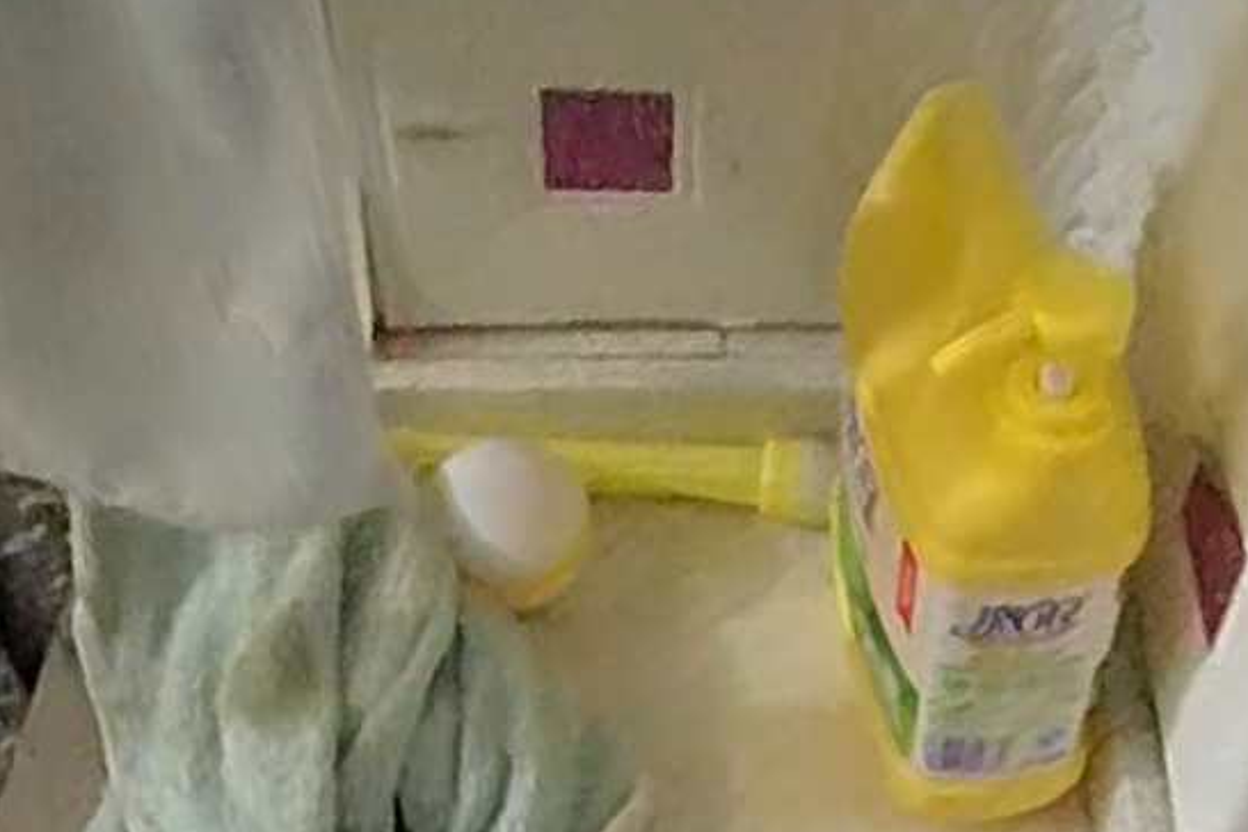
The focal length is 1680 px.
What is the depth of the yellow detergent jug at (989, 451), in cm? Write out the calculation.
Endpoints: (975, 86), (970, 821)
Actual span ≈ 23.1 cm
Apparent span = sqrt((975 - 970)^2 + (821 - 86)^2) = 735 px
Distance = focal length * actual span / apparent span = 1680 * 23.1 / 735 = 52.8 cm
